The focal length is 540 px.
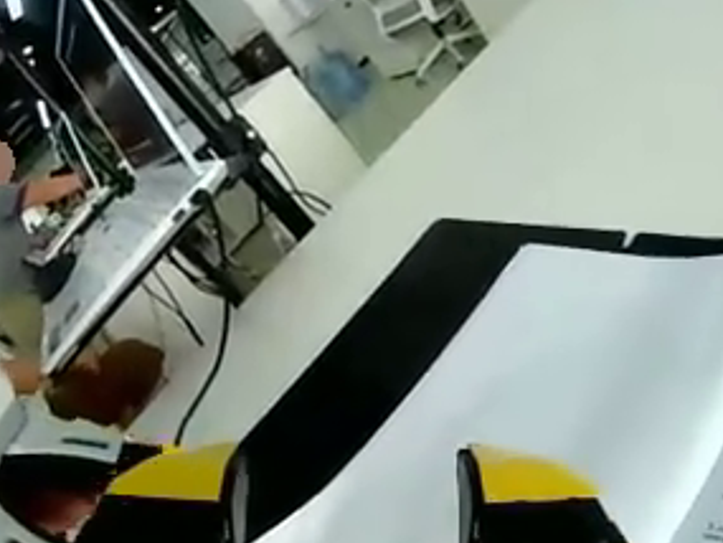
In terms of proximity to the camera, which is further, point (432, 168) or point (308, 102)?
point (308, 102)

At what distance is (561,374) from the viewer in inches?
9.86

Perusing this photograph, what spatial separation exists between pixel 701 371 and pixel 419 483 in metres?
0.145

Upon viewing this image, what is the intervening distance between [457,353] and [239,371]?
0.750 feet

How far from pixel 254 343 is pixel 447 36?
3.091 m

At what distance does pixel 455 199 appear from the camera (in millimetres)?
456

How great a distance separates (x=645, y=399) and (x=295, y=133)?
1.870 metres

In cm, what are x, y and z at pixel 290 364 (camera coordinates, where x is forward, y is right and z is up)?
(42.3, -5.6, -7.5)

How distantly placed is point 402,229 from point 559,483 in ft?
1.266

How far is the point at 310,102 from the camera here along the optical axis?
77.79 inches

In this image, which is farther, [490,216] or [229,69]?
[229,69]

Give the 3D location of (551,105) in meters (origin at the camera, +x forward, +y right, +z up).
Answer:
(0.467, 0.181, 0.153)

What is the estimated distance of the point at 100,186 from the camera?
4.146 feet

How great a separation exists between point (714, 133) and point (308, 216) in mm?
502

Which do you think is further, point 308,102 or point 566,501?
point 308,102

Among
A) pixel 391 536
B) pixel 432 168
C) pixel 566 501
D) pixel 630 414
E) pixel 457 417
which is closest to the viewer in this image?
pixel 566 501

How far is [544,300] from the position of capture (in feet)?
0.980

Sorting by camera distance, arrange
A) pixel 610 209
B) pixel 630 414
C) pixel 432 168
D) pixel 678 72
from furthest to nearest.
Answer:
pixel 432 168
pixel 678 72
pixel 610 209
pixel 630 414

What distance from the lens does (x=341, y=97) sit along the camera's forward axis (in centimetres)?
380.1

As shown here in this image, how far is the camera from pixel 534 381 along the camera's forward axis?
260 millimetres

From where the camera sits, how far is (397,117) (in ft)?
10.018

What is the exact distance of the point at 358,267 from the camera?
0.474 metres

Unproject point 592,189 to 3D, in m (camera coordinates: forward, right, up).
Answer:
(0.344, 0.160, 0.054)
